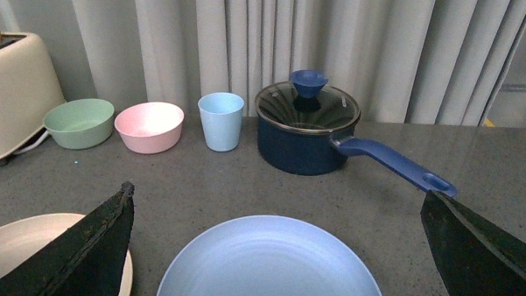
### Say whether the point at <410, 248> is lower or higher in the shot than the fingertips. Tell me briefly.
The point at <410, 248> is lower in the shot.

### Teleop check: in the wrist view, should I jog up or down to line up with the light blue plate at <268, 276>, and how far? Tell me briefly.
Moving 26.9 cm down aligns it.

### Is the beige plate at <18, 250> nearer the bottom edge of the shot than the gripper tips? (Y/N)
Y.

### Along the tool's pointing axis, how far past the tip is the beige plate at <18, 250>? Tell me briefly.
Roughly 19.3 cm ahead of the tips.

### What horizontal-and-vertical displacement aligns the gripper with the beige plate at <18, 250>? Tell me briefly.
Translate 27.1 cm to the left and 25.8 cm down.

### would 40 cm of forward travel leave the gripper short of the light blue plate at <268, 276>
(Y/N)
N

